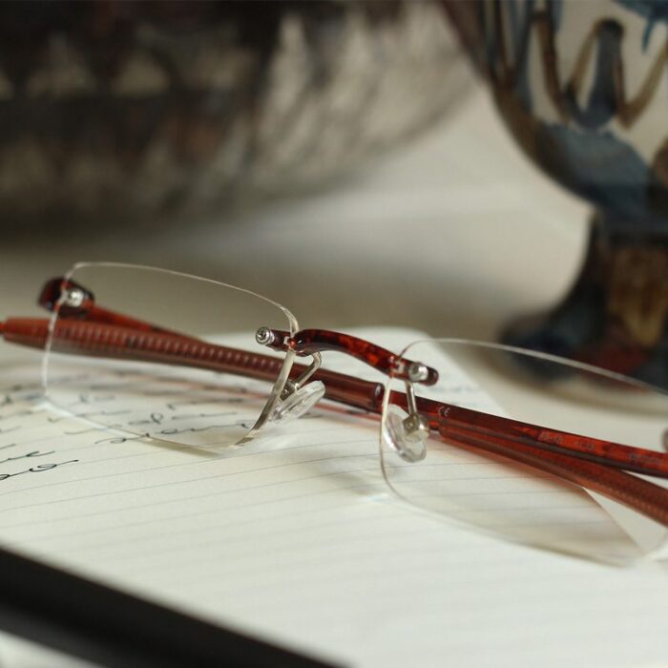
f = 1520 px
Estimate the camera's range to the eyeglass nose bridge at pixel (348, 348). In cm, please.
27.6
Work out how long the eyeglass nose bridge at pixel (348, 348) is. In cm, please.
3.3
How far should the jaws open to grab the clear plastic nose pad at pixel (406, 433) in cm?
0.8
